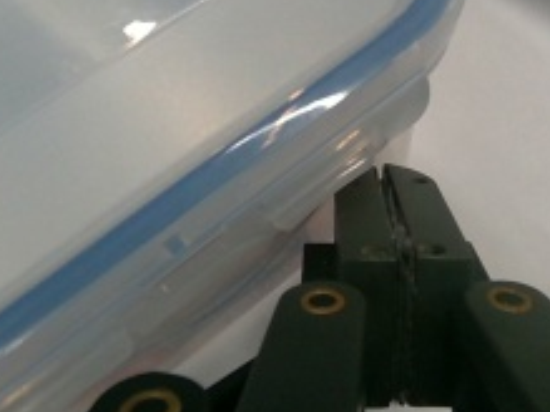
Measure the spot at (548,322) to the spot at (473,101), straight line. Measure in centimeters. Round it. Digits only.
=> 9
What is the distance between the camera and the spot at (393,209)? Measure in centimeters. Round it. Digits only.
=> 9
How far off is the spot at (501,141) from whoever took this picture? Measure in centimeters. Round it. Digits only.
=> 14
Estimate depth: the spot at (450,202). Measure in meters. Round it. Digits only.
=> 0.13
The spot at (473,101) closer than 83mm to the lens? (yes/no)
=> no
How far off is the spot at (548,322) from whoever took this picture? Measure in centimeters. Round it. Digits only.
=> 6
